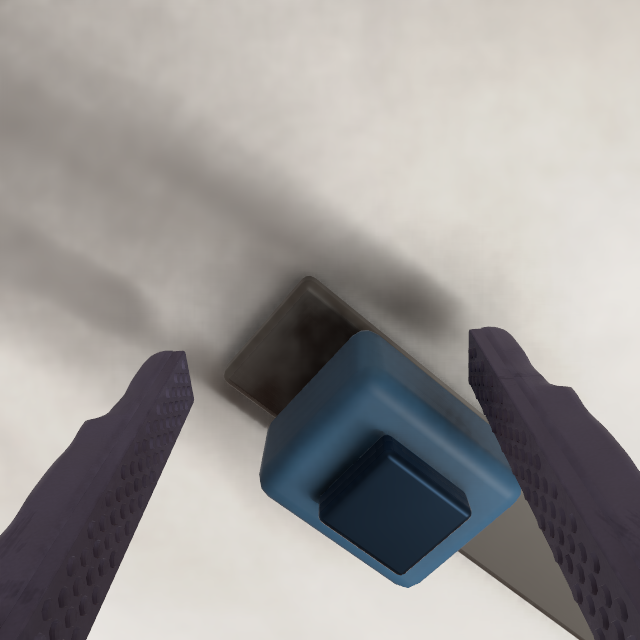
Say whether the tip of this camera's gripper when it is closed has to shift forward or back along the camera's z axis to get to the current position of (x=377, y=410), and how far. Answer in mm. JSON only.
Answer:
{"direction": "back", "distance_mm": 21}

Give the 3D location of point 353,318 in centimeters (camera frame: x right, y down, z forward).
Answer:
(1.0, 0.0, 17.9)

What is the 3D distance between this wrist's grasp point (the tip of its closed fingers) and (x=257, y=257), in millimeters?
42

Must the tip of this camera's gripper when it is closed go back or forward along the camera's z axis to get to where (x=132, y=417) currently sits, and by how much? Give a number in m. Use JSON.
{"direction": "back", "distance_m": 0.036}

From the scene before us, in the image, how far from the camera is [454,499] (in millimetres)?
145

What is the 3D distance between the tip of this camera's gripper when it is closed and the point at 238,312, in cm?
3.9

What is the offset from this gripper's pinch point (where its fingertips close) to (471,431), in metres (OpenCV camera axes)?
(0.040, 0.018, -0.008)

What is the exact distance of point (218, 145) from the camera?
17.0 centimetres

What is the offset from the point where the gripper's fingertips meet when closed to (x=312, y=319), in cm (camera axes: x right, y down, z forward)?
(-0.5, -1.3, 1.0)

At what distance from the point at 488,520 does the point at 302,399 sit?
62 mm

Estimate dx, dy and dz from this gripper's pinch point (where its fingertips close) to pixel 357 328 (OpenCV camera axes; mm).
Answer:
(9, -11, 11)

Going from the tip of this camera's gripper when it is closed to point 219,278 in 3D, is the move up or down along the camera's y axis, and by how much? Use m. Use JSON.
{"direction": "up", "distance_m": 0.027}

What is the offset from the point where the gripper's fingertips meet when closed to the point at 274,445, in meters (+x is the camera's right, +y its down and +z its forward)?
(-0.015, 0.022, -0.004)

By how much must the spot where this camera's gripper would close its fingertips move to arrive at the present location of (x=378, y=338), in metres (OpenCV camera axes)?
(0.015, -0.008, 0.000)

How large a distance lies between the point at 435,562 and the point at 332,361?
0.064 metres

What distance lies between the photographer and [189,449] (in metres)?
0.207

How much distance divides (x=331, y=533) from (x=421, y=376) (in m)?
0.051

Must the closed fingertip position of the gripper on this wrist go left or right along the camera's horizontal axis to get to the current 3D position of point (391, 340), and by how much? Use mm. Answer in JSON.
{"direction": "right", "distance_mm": 21}

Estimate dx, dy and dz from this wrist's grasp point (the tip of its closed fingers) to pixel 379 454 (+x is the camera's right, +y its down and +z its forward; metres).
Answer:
(0.012, 0.020, -0.025)

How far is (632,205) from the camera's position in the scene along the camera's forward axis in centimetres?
17.4
